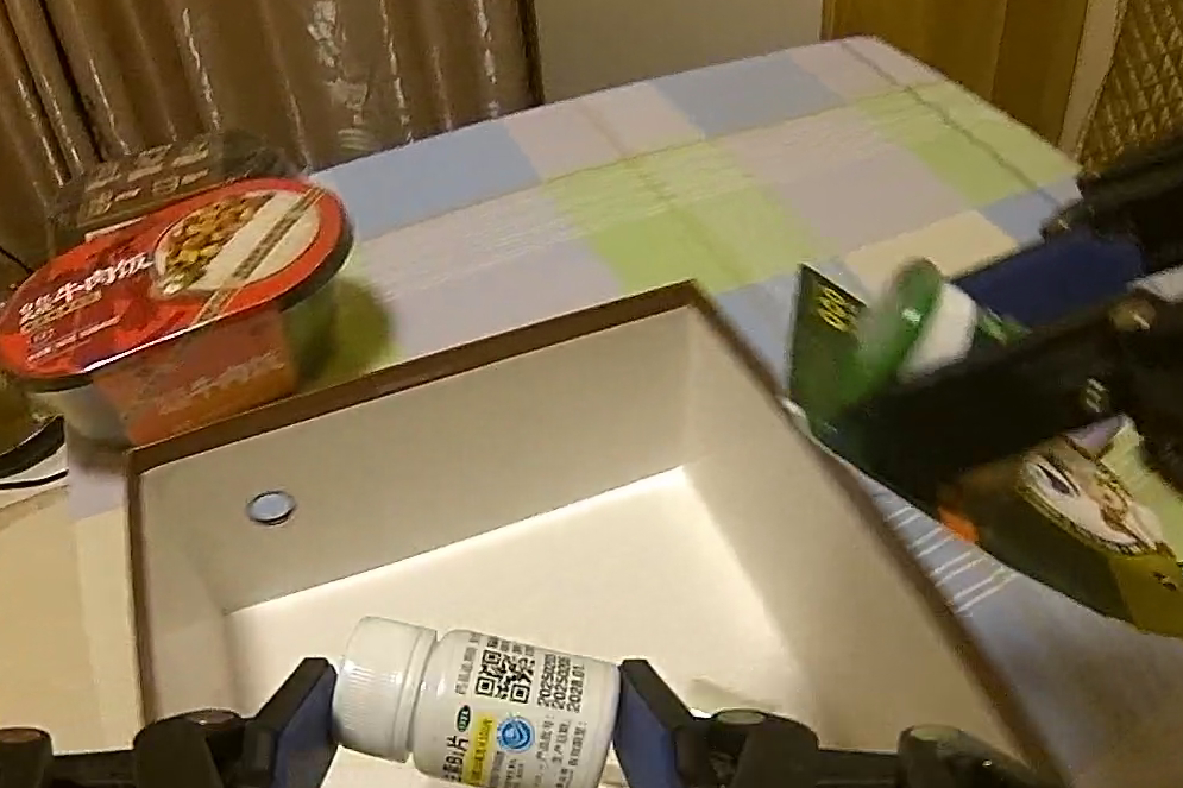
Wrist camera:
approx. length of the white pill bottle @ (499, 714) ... 45 millimetres.
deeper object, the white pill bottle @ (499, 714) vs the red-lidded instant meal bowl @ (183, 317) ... The red-lidded instant meal bowl.
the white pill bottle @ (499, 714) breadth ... 25 millimetres.
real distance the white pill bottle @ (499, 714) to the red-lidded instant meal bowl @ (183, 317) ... 338 millimetres.
